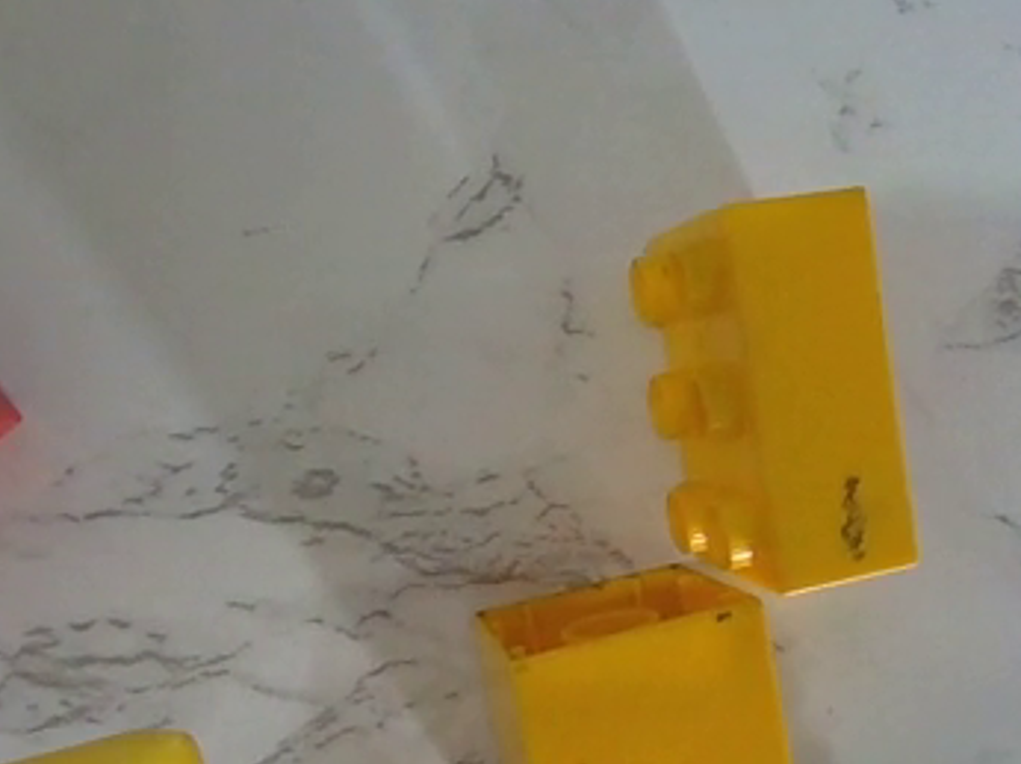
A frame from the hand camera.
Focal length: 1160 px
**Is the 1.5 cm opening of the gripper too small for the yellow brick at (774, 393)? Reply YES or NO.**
YES

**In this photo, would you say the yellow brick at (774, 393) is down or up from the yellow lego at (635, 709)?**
up

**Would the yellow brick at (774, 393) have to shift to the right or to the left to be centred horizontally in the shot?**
left

